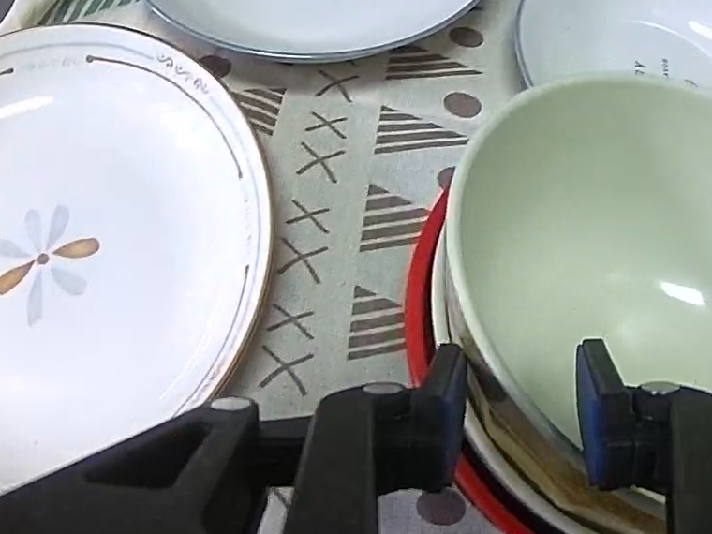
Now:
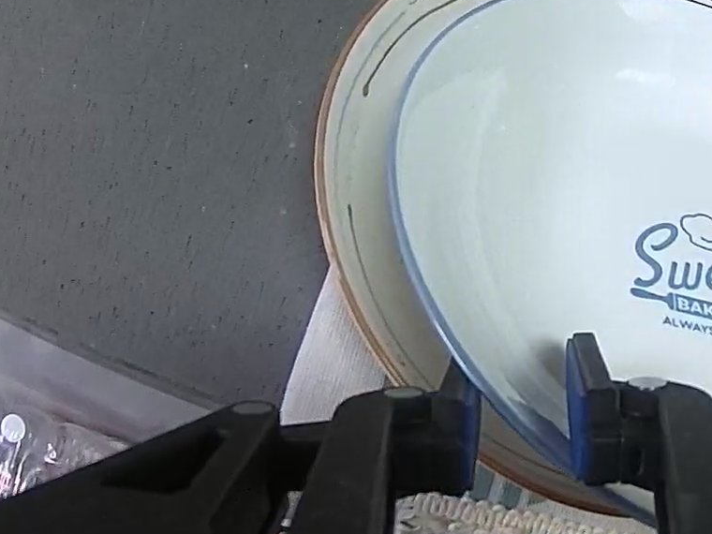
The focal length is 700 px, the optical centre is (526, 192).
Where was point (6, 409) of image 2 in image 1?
out of view
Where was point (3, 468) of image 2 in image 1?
out of view
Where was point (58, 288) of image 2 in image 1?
out of view
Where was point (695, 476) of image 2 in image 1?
on the gripper
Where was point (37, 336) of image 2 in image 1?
out of view
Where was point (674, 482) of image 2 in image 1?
on the gripper
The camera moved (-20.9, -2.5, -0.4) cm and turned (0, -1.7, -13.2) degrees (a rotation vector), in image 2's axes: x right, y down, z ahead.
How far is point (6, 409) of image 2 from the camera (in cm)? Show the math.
In image 1: out of view, so can't triangulate
Estimated depth ≈ 14.6 cm
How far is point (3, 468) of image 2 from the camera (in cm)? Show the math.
In image 1: out of view, so can't triangulate
Estimated depth ≈ 13.8 cm
